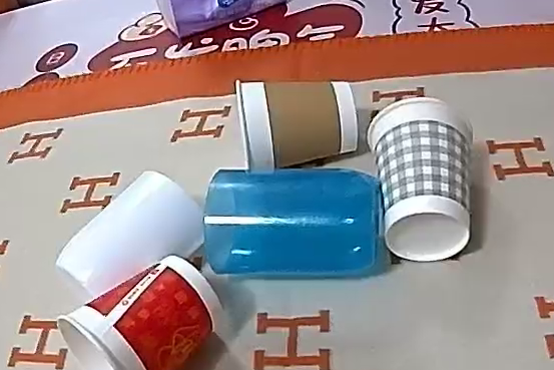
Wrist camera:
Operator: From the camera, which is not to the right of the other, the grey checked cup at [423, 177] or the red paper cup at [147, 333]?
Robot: the red paper cup
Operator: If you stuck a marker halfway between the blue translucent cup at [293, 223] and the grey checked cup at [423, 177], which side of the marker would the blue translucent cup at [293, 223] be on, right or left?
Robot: left
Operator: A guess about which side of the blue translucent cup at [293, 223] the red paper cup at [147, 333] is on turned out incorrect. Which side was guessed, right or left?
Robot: right
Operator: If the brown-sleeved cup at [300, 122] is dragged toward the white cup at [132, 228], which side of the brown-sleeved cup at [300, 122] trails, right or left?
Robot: right
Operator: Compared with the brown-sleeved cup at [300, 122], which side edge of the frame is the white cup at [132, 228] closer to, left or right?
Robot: left
